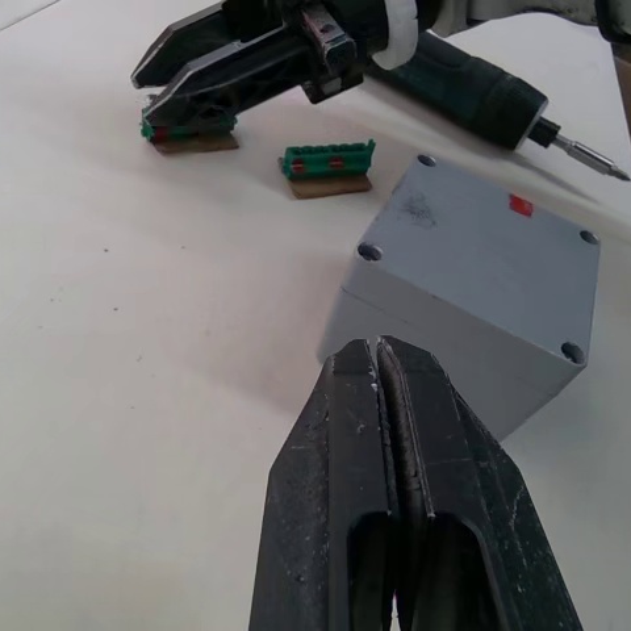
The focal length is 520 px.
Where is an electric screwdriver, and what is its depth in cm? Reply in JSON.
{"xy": [469, 86], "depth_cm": 31.3}
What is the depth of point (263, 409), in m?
0.182
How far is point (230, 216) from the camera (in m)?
0.234
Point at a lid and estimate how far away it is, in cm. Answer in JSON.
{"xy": [483, 251], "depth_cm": 17.4}
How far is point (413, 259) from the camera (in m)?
0.163
